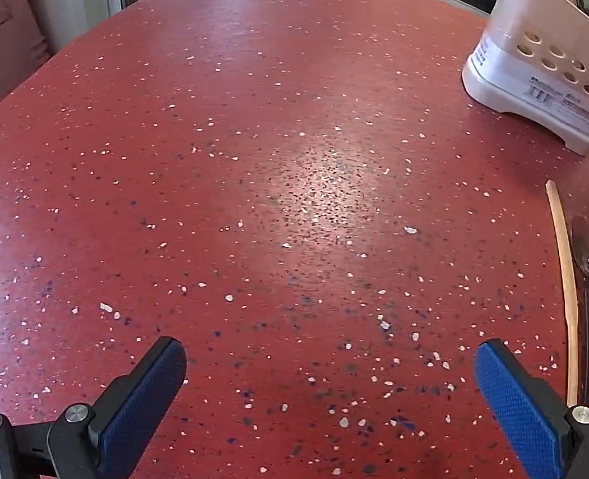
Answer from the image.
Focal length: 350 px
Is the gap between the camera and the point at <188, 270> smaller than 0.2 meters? Yes
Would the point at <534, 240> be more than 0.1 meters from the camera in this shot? Yes
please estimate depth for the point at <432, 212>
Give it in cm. About 18.5 centimeters
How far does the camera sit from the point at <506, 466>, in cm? About 11.1 centimeters
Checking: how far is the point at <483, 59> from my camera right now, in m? About 0.241 meters
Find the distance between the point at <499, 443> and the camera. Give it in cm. About 11.8 centimeters
